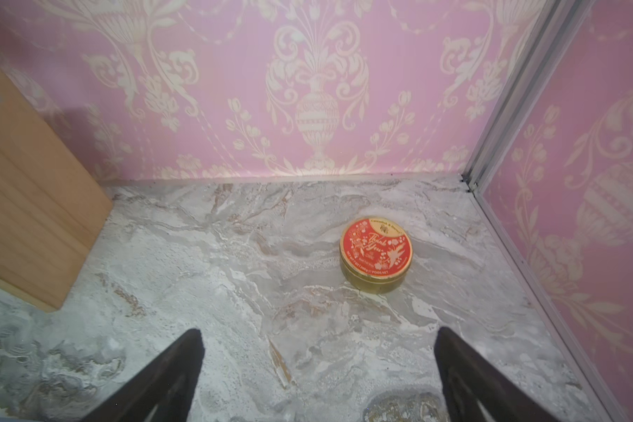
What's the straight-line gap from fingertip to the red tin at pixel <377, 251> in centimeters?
The red tin at pixel <377, 251> sits 23.9 cm from the gripper's fingertips.
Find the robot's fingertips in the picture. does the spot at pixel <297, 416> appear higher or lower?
In the picture, the spot at pixel <297, 416> appears lower than the robot's fingertips.
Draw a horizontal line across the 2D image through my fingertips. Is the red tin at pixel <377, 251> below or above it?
The red tin at pixel <377, 251> appears above the fingertips in the 2D image.
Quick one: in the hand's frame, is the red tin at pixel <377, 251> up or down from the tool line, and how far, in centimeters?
In the tool frame, the vertical correction needed to align with the red tin at pixel <377, 251> is 10.4 cm down.
